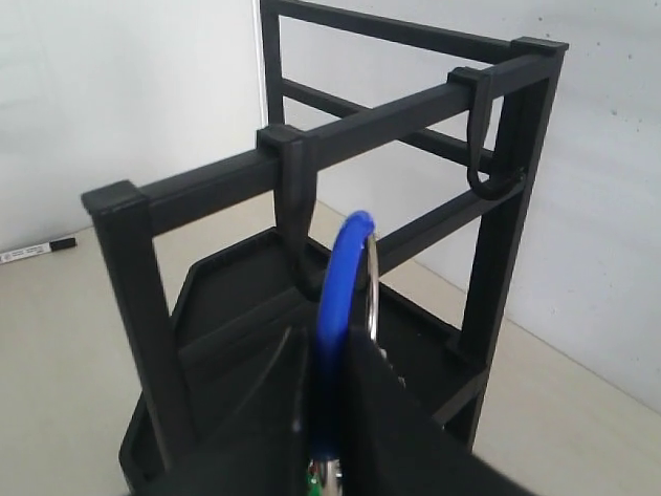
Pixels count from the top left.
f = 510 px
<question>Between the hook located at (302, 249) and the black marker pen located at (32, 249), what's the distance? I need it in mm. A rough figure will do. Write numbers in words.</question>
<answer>seven hundred eighty-nine millimetres</answer>
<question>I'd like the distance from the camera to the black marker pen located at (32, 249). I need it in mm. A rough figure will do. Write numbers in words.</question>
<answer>eight hundred fourteen millimetres</answer>
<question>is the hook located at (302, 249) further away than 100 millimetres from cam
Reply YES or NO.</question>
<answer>YES</answer>
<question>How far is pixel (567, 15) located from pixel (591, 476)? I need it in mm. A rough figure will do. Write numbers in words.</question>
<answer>four hundred thirty millimetres</answer>
